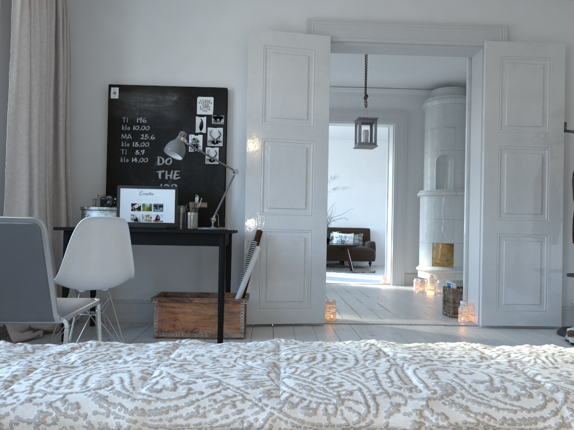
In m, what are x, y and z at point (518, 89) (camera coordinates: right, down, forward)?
(1.89, -1.10, 4.07)

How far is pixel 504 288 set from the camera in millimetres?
4044

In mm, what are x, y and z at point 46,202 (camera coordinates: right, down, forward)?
(-1701, -154, 3513)

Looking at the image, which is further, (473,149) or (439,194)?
(439,194)

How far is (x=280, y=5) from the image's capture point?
4.09m

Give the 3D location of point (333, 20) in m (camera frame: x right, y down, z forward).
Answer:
(0.38, -1.66, 4.06)

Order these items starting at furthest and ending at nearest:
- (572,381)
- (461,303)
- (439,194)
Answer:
(439,194) > (461,303) > (572,381)

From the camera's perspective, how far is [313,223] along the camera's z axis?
157 inches

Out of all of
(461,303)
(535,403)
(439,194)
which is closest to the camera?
(535,403)

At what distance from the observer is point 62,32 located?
384cm

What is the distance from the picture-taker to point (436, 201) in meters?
6.63

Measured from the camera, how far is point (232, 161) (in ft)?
13.3

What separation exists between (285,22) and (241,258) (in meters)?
1.98

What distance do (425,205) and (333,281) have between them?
1.73 m

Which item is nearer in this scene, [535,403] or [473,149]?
[535,403]

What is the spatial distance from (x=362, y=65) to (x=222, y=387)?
6.08 meters

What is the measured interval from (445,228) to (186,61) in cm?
408

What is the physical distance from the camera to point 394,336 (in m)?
3.65

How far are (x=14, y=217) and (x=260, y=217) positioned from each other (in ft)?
7.79

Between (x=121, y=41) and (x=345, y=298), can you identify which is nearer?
(x=121, y=41)

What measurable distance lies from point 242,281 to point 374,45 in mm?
2234

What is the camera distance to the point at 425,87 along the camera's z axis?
7012 mm

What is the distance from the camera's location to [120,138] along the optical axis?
13.1 feet
